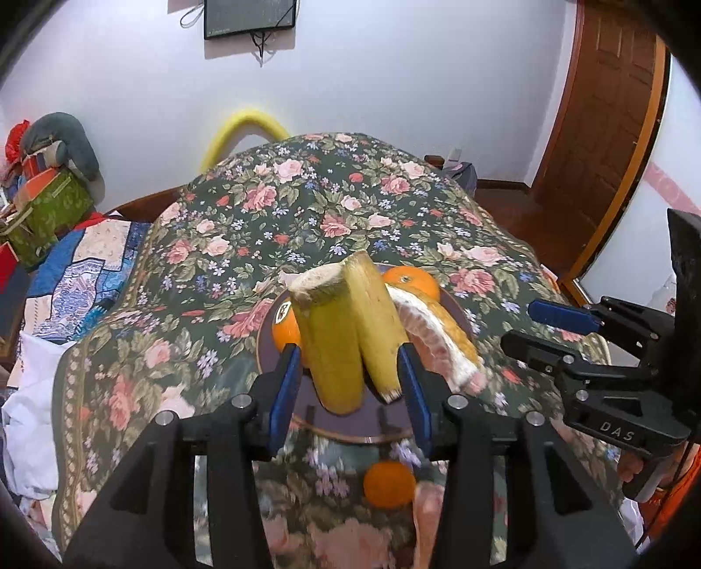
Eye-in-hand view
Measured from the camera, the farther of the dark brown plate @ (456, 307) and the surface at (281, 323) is the dark brown plate @ (456, 307).
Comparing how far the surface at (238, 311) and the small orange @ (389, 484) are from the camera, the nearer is the small orange @ (389, 484).
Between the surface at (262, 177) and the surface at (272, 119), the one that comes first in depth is the surface at (262, 177).
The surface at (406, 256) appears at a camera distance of 349mm.
